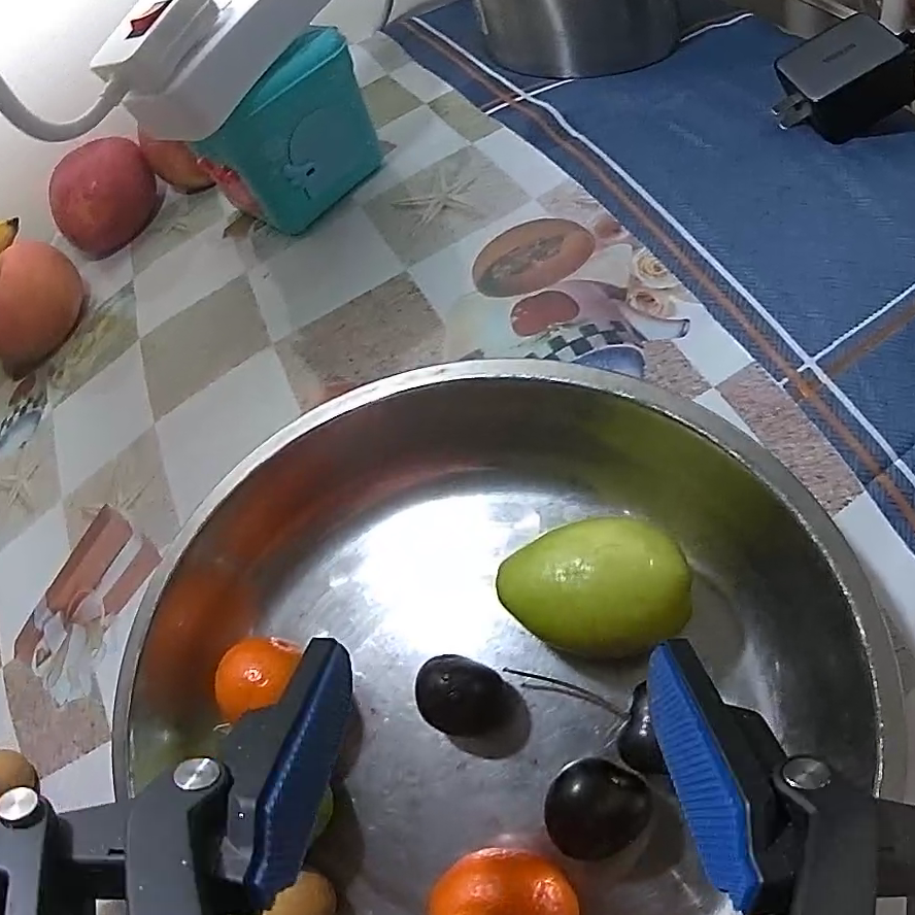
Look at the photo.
Is the large pear-shaped fruit at column 596, row 585's width under 4 cm? No.
Distance from camera: which is greater, the small round fruit at column 301, row 901 or the charger at column 849, row 73? The charger.
Work out how far the power strip at column 234, row 37 is from the charger at column 849, row 73. Approx. 27.6 cm.
